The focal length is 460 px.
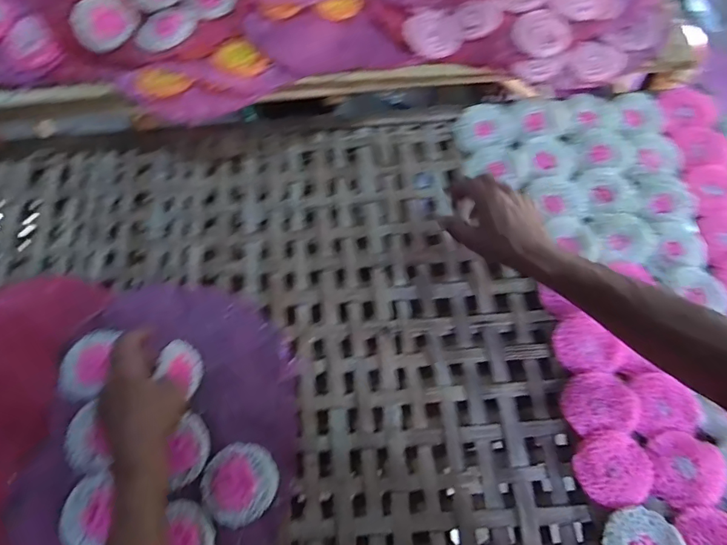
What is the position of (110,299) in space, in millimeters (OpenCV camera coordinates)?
(-328, 35, 601)

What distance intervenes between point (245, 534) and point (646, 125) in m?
0.732

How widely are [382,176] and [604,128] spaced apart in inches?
12.51

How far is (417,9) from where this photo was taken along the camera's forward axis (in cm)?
68.9

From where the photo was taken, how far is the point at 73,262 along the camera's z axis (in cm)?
62.6

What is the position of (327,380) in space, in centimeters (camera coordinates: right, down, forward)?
(-4.4, 13.1, 56.1)

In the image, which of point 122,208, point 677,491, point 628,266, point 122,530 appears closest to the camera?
point 122,530

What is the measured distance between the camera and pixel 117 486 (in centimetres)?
42.5

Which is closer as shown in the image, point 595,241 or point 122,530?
point 122,530

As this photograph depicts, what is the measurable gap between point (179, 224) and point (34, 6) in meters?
0.389

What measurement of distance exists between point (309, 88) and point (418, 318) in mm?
360

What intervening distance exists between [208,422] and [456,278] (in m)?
0.352

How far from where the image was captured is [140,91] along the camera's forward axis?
64.4 centimetres

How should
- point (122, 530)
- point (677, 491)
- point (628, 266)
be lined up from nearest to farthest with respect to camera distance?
1. point (122, 530)
2. point (677, 491)
3. point (628, 266)

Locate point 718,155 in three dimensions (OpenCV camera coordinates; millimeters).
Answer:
(475, -156, 620)

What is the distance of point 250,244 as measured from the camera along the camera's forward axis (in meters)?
0.636

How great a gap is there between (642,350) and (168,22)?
752mm

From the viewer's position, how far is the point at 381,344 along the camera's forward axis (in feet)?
1.889

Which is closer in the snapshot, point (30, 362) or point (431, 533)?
point (431, 533)

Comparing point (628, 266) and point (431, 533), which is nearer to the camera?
point (431, 533)

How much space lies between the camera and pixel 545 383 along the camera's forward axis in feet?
1.802

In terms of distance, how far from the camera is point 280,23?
0.672 metres

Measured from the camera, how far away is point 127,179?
69.5 cm
